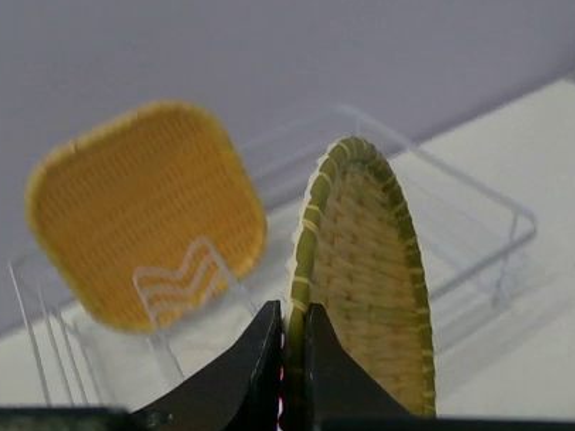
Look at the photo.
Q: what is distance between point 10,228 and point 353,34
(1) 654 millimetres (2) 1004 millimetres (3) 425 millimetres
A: (3)
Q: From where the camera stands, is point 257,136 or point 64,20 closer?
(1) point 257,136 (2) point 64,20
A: (2)
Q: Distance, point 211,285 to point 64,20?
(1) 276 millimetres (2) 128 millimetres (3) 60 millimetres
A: (1)
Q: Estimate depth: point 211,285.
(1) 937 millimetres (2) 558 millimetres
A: (2)
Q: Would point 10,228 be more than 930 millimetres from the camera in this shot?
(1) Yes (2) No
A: (2)
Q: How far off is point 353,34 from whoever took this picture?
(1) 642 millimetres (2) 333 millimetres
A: (1)
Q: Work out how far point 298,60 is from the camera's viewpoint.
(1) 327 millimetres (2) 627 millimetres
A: (2)
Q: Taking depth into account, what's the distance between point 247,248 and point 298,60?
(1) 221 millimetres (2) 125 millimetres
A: (1)
